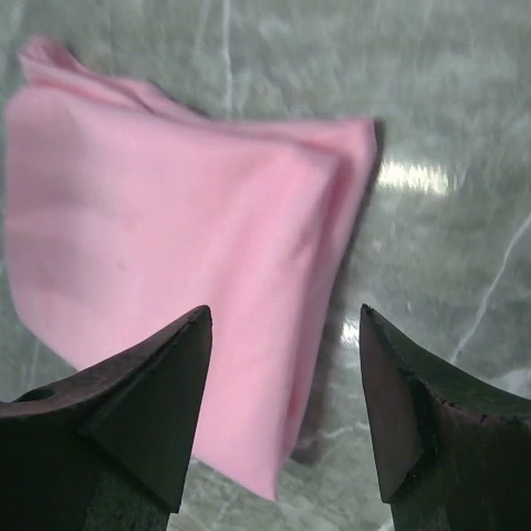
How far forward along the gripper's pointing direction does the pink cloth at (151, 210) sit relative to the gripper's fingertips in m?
0.103 m
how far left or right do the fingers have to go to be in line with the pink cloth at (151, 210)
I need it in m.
left by 0.081 m
